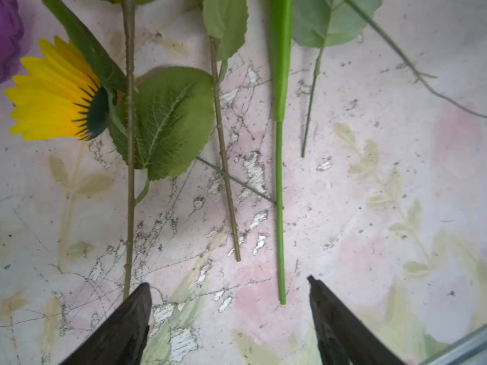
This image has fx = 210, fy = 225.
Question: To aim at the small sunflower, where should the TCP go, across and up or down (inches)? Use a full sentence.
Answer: To point right at the small sunflower, I need to shift 3.8 inches left and 2.9 inches up.

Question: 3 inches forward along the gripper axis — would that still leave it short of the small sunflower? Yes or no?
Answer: no

